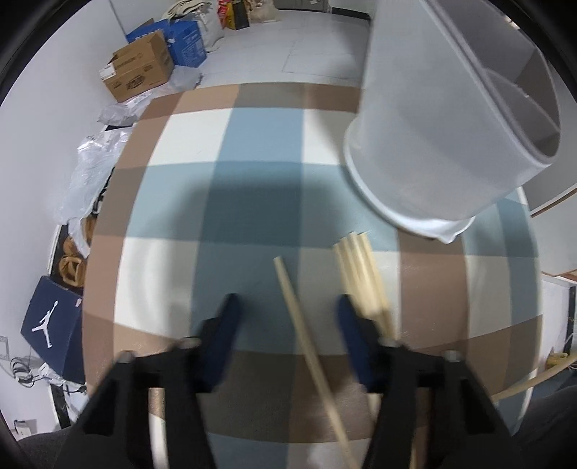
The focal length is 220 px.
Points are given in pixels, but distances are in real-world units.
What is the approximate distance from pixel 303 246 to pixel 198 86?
3.472 ft

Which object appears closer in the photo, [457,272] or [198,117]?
[457,272]

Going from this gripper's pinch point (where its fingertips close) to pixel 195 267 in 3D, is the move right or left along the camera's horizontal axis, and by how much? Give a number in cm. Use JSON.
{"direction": "left", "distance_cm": 5.6}

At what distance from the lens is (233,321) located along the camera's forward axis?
102 millimetres

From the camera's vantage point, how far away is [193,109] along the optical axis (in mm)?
167

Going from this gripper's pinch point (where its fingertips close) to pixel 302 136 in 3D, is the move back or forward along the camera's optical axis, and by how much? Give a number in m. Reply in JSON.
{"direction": "forward", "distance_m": 0.025}

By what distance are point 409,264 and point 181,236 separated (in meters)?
0.15

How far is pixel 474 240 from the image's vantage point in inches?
5.15

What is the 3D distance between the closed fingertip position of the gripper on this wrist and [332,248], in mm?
43

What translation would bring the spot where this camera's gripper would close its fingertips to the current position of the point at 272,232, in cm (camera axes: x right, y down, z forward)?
(-0.9, -4.3, 0.3)

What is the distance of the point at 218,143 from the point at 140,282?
117mm

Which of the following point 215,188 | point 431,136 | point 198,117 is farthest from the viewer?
point 198,117

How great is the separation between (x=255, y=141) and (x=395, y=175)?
10.5 centimetres

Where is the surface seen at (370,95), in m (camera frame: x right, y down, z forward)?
(0.041, -0.075, 0.086)

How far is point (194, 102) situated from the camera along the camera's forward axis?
17.0cm

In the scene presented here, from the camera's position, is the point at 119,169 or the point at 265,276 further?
the point at 119,169

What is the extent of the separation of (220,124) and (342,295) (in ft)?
0.53

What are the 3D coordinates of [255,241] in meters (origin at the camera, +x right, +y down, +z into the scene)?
(-0.019, -0.003, 0.132)

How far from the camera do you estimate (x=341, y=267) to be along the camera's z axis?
127 millimetres

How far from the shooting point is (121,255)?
128 millimetres

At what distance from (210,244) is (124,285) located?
2.85 inches

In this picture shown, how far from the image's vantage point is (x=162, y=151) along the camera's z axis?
153 mm

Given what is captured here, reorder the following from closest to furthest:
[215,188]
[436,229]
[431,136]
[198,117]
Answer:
1. [431,136]
2. [436,229]
3. [215,188]
4. [198,117]

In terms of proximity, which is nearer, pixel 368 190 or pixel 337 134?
pixel 368 190

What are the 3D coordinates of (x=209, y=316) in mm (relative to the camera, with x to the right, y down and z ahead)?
(-46, 41, 120)

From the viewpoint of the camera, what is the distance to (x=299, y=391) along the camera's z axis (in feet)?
0.35

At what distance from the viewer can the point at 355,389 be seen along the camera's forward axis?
107 mm
